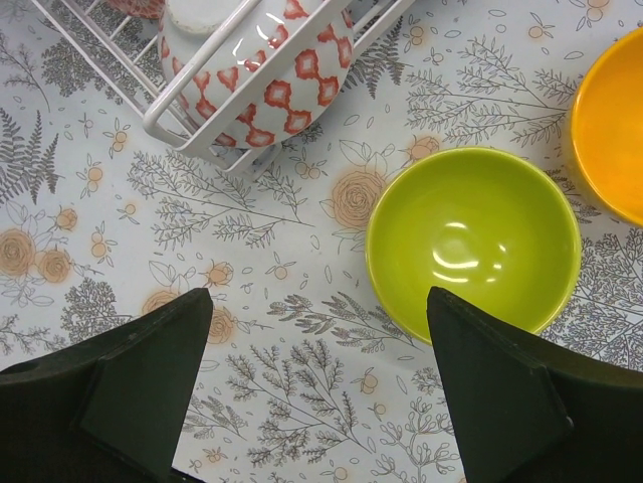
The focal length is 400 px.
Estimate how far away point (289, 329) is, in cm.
28.6
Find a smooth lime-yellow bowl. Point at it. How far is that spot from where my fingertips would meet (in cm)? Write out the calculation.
Where the fingertips would meet: pixel (318, 296), depth ≈ 14.9 cm
Smooth lime-yellow bowl: pixel (474, 223), depth ≈ 23.6 cm
Ahead = object depth - fingertip depth = 23.6 - 14.9 = 8.7 cm
Right of the fingertips ≈ 9.3 cm
Down from the fingertips ≈ -3.2 cm
Total distance = √(ahead² + right² + down²) = √(8.7² + 9.3² + (-3.2)²) = 13.1 cm
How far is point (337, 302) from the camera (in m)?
0.28
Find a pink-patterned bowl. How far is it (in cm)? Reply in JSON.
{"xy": [293, 101], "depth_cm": 20.7}
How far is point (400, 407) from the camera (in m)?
0.27
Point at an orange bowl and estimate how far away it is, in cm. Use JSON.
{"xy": [608, 103], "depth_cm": 23.5}
